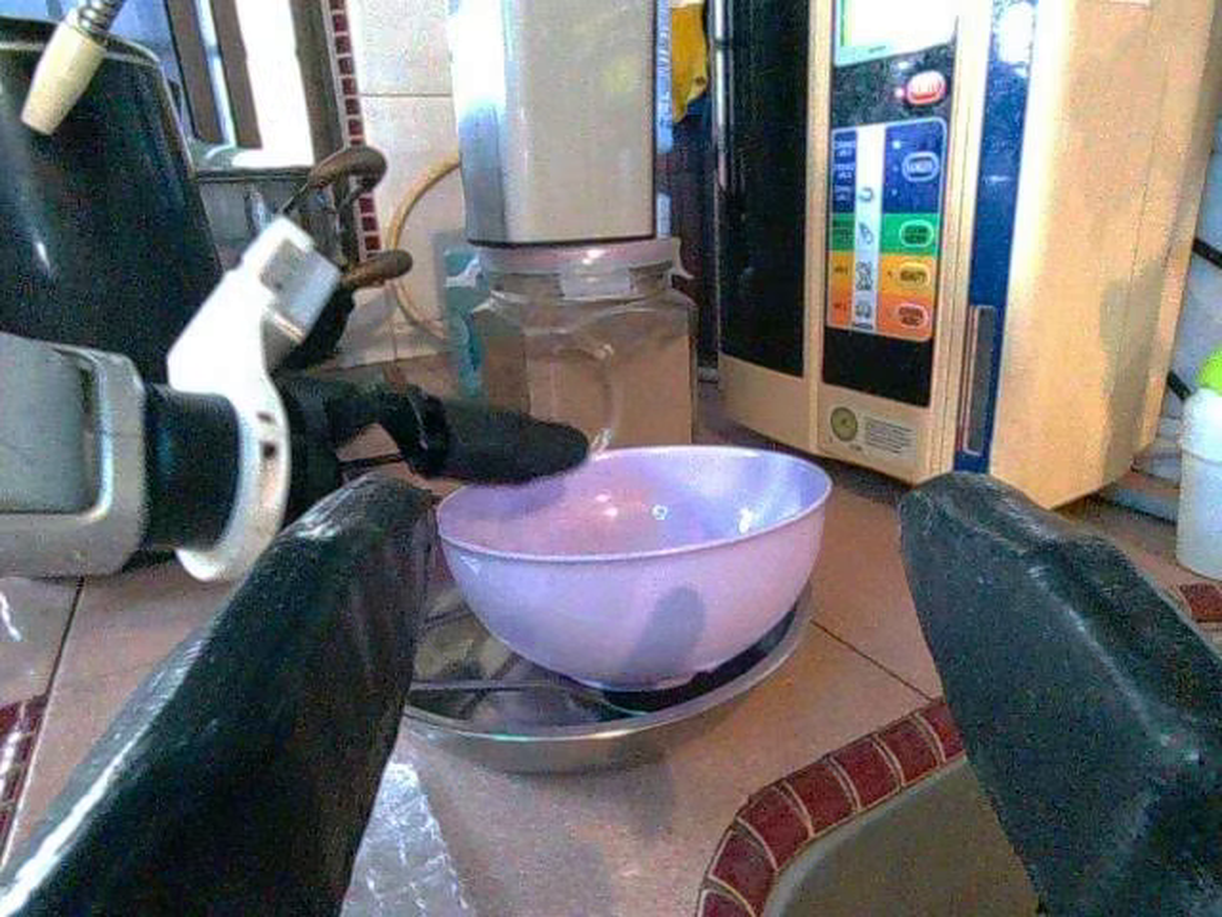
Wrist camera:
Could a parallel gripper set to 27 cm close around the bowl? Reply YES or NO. YES
